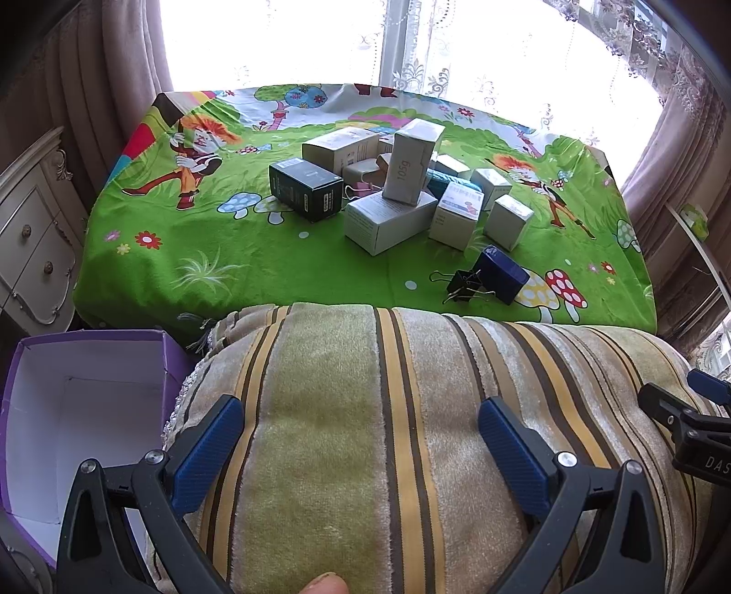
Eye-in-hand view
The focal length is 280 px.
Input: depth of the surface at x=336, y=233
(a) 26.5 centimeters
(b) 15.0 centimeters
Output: (a) 26.5 centimeters
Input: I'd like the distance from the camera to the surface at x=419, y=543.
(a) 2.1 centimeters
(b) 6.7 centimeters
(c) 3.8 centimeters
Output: (b) 6.7 centimeters
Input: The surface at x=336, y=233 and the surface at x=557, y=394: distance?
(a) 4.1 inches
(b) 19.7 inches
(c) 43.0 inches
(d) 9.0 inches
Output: (d) 9.0 inches
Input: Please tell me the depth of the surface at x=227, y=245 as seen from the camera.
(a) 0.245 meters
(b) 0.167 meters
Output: (a) 0.245 meters
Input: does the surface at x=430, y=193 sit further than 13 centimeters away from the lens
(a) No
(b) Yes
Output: (b) Yes
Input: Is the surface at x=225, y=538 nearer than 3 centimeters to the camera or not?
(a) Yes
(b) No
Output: (b) No
